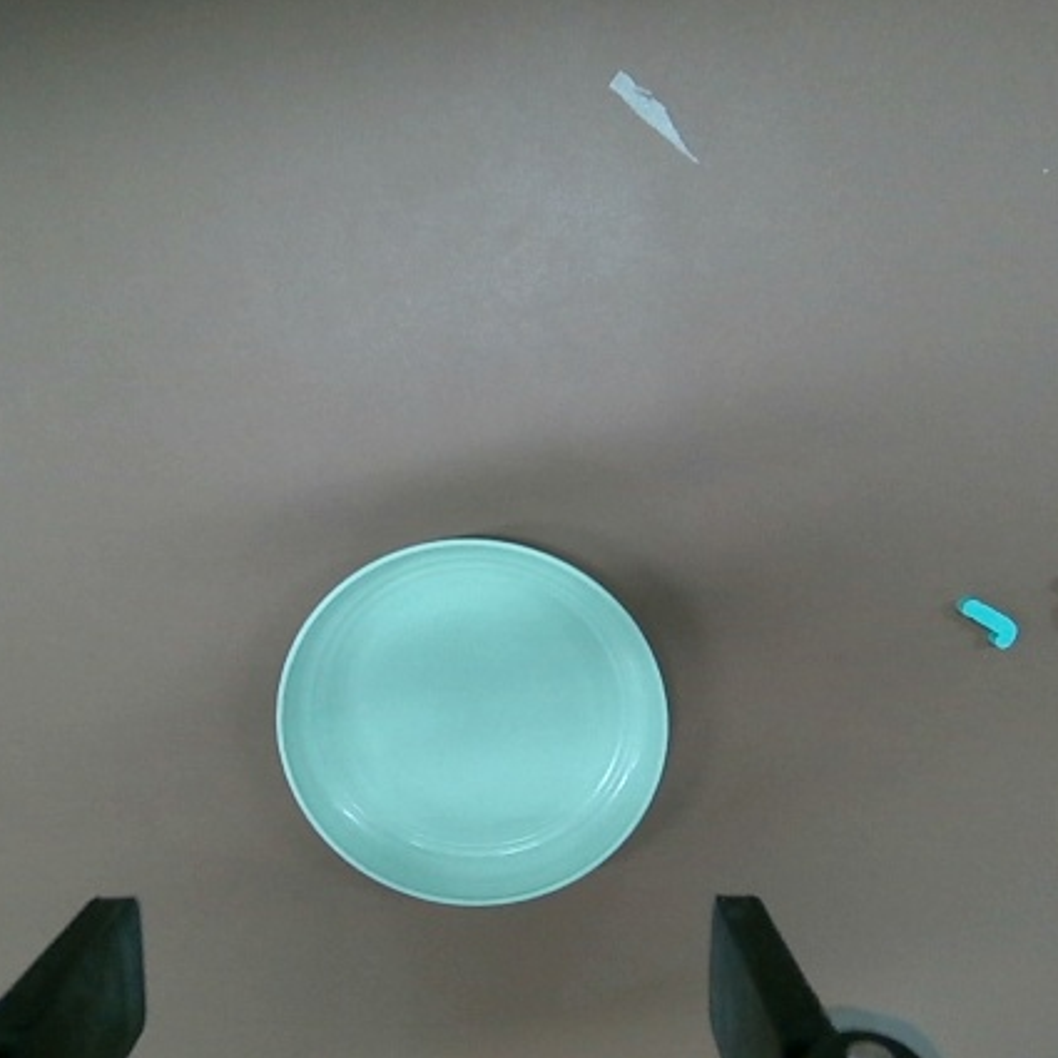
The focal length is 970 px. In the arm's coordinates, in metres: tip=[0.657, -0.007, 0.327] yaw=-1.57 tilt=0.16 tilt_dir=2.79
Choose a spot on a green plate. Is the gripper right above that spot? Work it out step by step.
Green plate: at (474, 720)
Going straight down, the gripper lands at: (505, 519)
Gap right in the picture ≈ -0.018 m
Gap up in the picture ≈ -0.103 m
Picture right, in the arm's axes = (cos(yaw), sin(yaw)) = (cos(-1.57), sin(-1.57)) = (0.001, -1.000)
Picture up, in the arm's axes = (-sin(yaw), cos(yaw)) = (1.000, 0.001)
Move = gap right × picture right + gap up × picture up = -0.018 × (0.001, -1.000) + (-0.103) × (1.000, 0.001) = (-0.103, 0.018) m
New position = tip + move = (0.657, -0.007) + (-0.103, 0.018) = (0.554, 0.011) m
Length of the move = √((-0.103)² + 0.018²) = 0.105 m
Lined up (within 0.02 m)? 0.105 ≥ 0.02, so no
